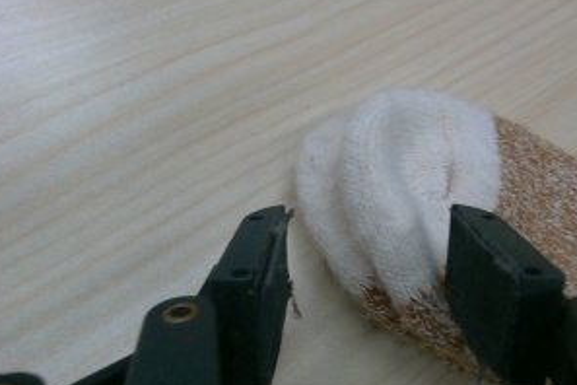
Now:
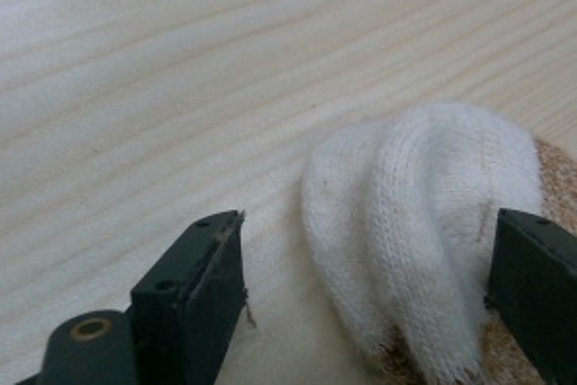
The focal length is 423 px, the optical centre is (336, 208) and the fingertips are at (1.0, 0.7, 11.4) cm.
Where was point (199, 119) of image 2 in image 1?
[213, 122]
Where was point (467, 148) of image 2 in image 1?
[429, 124]
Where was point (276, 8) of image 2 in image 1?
[276, 31]
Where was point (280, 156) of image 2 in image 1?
[281, 147]
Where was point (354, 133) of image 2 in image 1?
[338, 121]
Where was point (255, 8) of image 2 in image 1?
[258, 33]
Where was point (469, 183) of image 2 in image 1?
[433, 151]
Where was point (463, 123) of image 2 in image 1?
[424, 104]
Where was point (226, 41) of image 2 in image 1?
[234, 60]
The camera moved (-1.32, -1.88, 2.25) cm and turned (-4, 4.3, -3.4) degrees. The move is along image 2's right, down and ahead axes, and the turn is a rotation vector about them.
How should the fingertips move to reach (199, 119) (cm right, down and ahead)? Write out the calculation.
In image 1: (213, 122)
Lens distortion: small
Corrected for the turn = (213, 122) rotated by (4, -4.3, 3.4) degrees = (182, 80)
Disparity in y = 80 - 119 = -39 px
Pixels from centre = 80 - 208 = -128 px
Depth = (focal length * move down - pixels from centre * move ahead) / disparity = (423 * (-1.88) - (-128) * 2.25) / (-39) = (-795.24 - (-288)) / (-39) = -507.24 / (-39) = 13.0 cm
Right of the camera = (x - centre x) * depth / focal length = (199 - 336) * 13.0 / 423 = -4.2 cm
Down from the camera = (y - centre y) * depth / focal length = (119 - 208) * 13.0 / 423 = -2.7 cm
Offset = (right, down, depth) - fingertips = (-4.2, -2.7, 13.0) - (1.0, 0.7, 11.4) = (-5.2, -3.4, 1.6) cm
Would the fingertips close on that exact spot? no
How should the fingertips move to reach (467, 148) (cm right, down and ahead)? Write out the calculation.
In image 1: (429, 124)
Lens distortion: small
Corrected for the turn = (429, 124) rotated by (4, -4.3, 3.4) degrees = (403, 99)
Disparity in x = 403 - 467 = -64 px
Pixels from centre = 403 - 336 = 67 px
Depth = (focal length * move right - pixels from centre * move ahead) / disparity = (423 * (-1.32) - 67 * 2.25) / (-64) = (-558.36 - 150.75) / (-64) = -709.11 / (-64) = 11.1 cm
Right of the camera = (x - centre x) * depth / focal length = (467 - 336) * 11.1 / 423 = 3.4 cm
Down from the camera = (y - centre y) * depth / focal length = (148 - 208) * 11.1 / 423 = -1.6 cm
Offset = (right, down, depth) - fingertips = (3.4, -1.6, 11.1) - (1.0, 0.7, 11.4) = (2.4, -2.3, -0.3) cm
Would the fingertips close on that exact spot? no
